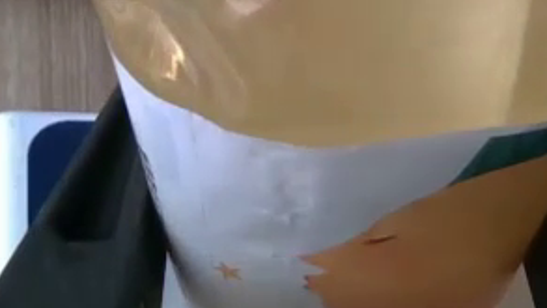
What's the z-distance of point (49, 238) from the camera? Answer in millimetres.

80

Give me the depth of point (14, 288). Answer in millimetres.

74

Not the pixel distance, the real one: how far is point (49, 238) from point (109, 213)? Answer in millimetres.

8

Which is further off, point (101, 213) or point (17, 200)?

point (17, 200)

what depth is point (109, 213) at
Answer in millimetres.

85

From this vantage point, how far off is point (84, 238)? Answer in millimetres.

83

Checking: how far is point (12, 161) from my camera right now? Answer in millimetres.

162

